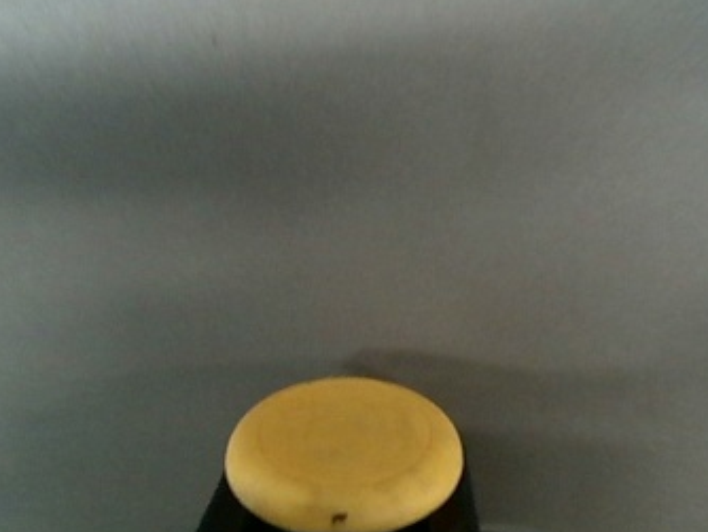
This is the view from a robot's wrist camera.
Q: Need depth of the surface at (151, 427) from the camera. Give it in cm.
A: It's roughly 17.5 cm from the lens.
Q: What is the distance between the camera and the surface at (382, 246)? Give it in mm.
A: 149 mm, roughly.
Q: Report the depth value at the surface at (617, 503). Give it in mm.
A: I'd estimate 157 mm.
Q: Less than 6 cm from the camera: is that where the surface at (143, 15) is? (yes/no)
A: No
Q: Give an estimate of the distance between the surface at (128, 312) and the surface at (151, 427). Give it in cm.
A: It comes to 2.6 cm.
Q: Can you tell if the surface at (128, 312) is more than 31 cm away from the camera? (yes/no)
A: No
